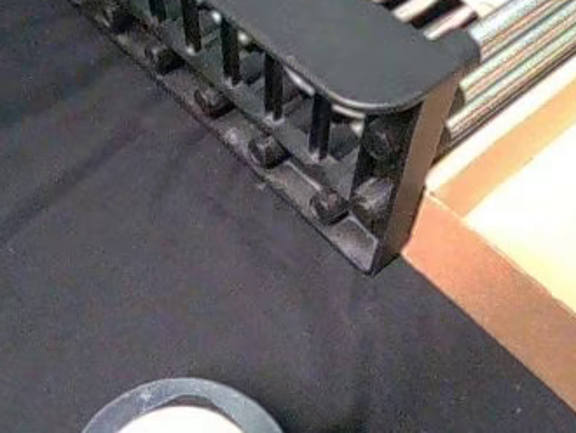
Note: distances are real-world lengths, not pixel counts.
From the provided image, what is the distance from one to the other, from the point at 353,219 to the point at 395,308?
3.3cm

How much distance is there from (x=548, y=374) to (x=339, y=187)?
83mm

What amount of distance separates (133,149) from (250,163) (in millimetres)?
46

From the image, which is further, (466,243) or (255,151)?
(255,151)

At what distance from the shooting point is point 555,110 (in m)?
0.23

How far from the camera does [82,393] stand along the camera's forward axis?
202mm

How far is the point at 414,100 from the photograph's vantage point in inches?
6.05

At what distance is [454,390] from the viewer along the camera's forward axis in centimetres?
20.5

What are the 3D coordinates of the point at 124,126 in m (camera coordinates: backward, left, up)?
(-0.264, 0.063, 0.035)

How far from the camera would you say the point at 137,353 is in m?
0.21

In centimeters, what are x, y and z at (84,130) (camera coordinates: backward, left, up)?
(-26.3, 7.8, 3.3)

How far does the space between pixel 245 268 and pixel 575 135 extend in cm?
13.3

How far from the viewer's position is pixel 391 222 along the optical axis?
20.3 centimetres

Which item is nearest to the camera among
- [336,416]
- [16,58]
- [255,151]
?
[336,416]

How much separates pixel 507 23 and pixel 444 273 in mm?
76

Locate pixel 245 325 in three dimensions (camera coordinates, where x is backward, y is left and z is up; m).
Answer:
(-0.216, 0.014, -0.035)

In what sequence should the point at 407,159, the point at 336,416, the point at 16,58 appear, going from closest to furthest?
1. the point at 407,159
2. the point at 336,416
3. the point at 16,58

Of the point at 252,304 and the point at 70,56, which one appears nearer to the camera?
the point at 252,304

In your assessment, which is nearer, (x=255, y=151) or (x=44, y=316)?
(x=44, y=316)

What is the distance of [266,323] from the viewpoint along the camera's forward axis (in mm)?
217

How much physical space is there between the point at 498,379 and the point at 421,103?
9.4cm

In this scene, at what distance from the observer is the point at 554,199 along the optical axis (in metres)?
0.24

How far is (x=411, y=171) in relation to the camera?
184mm
